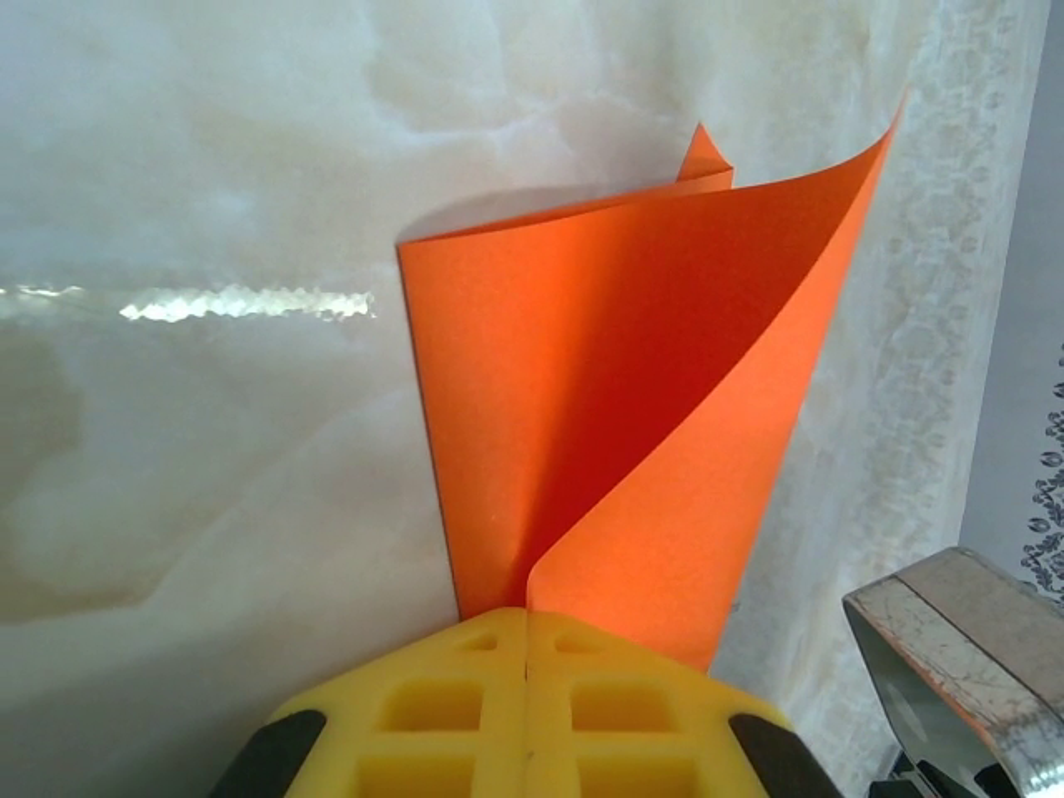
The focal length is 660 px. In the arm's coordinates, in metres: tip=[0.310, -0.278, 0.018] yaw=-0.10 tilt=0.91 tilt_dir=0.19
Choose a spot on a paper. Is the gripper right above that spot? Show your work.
Paper: at (632, 416)
Where the gripper would land: (497, 629)
Gap right in the picture ≈ 0.012 m
Gap up in the picture ≈ 0.032 m
Picture right, in the arm's axes = (cos(yaw), sin(yaw)) = (cos(-0.10), sin(-0.10)) = (0.995, -0.100)
Picture up, in the arm's axes = (-sin(yaw), cos(yaw)) = (0.100, 0.995)
Move = gap right * picture right + gap up * picture up = 0.012 * (0.995, -0.100) + 0.032 * (0.100, 0.995) = (0.015, 0.031) m
Target = tip + move = (0.310, -0.278) + (0.015, 0.031) = (0.325, -0.247) m
Distance to move = sqrt(0.015^2 + 0.031^2) = 0.034 m
Lined up (within 0.02 m)? 0.034 >= 0.02, so no
